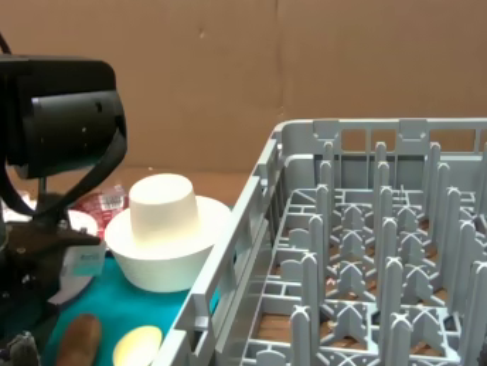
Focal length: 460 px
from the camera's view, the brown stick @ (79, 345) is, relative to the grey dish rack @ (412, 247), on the left.
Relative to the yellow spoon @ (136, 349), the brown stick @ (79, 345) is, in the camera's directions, 3.8 centimeters left, 0.8 centimeters up and 1.4 centimeters back.
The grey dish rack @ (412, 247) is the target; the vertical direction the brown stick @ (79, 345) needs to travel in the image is up.
